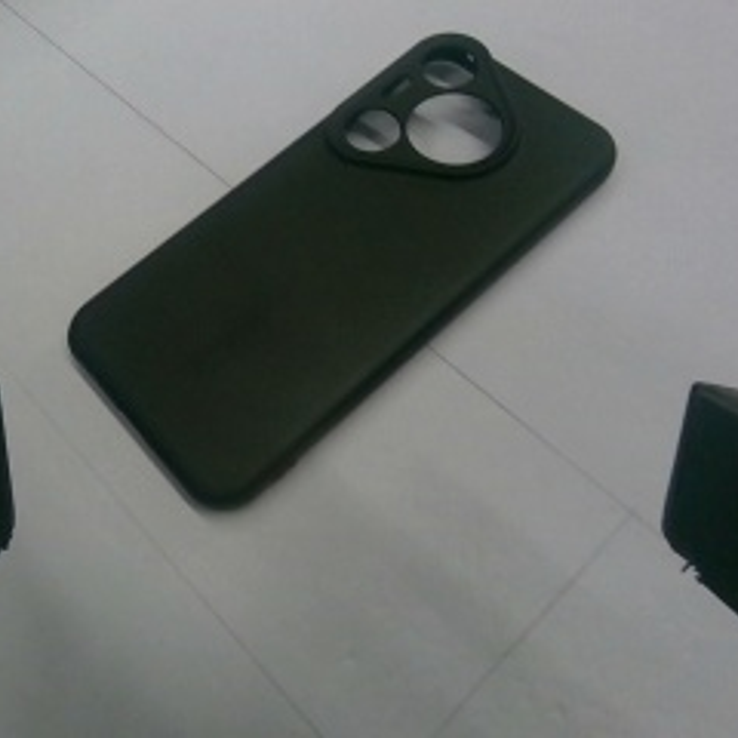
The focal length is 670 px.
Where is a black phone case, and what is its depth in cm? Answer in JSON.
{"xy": [265, 315], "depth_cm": 19.1}
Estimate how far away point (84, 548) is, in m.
0.18
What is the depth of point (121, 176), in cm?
23.0
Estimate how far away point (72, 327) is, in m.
0.20
